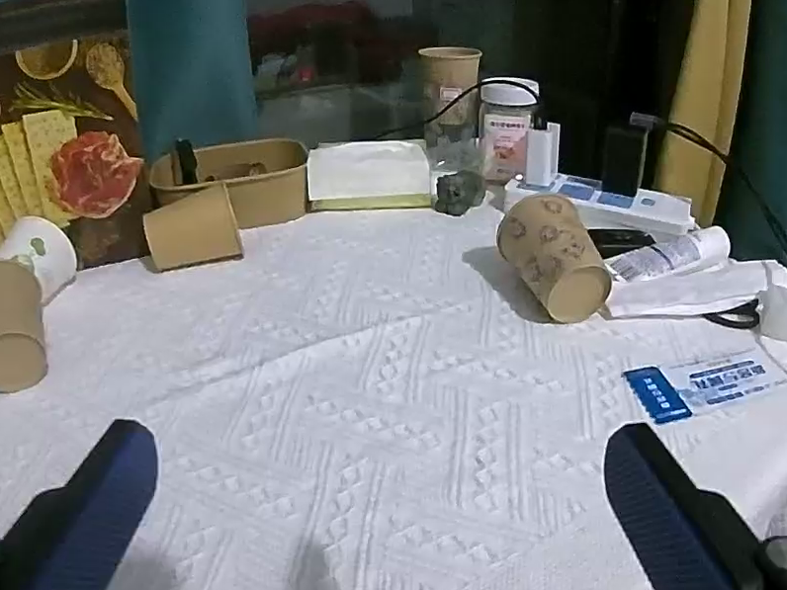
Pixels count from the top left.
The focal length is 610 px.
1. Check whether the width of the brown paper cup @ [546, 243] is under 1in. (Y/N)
N
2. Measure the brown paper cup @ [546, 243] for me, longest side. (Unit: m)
0.102m
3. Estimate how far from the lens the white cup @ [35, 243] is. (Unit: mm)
457mm
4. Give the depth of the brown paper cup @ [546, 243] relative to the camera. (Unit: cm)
43.4cm
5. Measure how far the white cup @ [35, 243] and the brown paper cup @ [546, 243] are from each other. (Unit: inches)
16.3in
